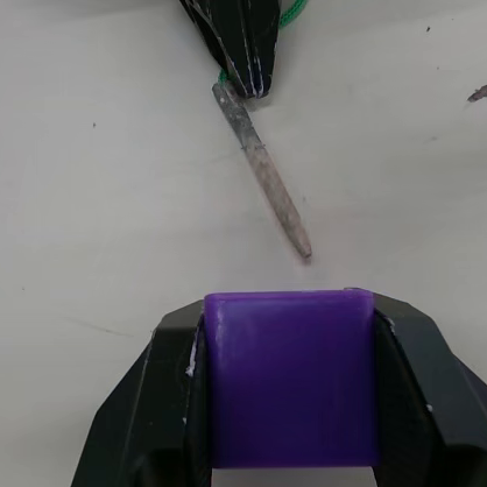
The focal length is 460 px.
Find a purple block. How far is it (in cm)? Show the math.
Position in the image: (289, 354)
Edges: (289, 293), (293, 466)
Apparent size = √((293 - 289)² + (466 - 293)²) = 173 px
Real size ≈ 2.9 cm
Depth = focal length · real size / apparent size = 460 · 2.9 / 173 = 7.7 cm
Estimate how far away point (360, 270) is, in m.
0.106
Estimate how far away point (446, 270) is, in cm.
10.5
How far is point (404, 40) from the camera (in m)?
0.126
